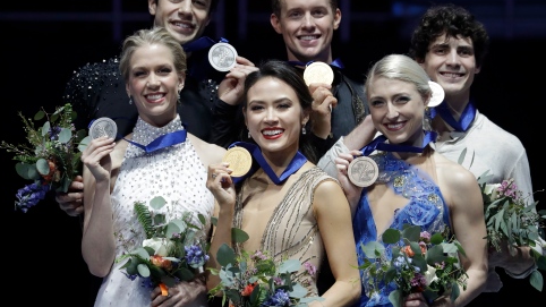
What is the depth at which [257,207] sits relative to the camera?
7.77m

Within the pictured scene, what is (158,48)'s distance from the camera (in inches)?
317

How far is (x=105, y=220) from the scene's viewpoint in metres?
7.74

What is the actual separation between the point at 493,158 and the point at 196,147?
3.62 feet

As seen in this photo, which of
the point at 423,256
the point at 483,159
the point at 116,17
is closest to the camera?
the point at 423,256

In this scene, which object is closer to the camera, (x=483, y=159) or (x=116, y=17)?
(x=483, y=159)

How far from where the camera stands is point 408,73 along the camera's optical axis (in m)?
7.82

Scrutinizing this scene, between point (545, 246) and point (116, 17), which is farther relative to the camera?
point (116, 17)

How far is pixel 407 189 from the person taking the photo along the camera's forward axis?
773 centimetres

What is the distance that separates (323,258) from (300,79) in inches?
23.0

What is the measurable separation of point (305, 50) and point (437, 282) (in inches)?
67.3

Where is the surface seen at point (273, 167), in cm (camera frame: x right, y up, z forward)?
(0, -4, 786)

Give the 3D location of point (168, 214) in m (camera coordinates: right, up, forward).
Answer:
(-0.32, -0.19, 7.81)

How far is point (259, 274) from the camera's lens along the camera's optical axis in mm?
7179

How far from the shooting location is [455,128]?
8729 mm

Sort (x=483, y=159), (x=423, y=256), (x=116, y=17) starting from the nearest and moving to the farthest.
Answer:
(x=423, y=256), (x=483, y=159), (x=116, y=17)

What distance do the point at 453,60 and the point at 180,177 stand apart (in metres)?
1.32

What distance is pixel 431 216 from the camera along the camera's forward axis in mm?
7623

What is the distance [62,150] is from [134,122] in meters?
0.77

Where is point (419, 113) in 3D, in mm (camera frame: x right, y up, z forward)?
(453, 122, 7803)

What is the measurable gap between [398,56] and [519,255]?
0.78m

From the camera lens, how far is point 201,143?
26.9 ft

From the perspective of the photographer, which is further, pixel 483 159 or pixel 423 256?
pixel 483 159
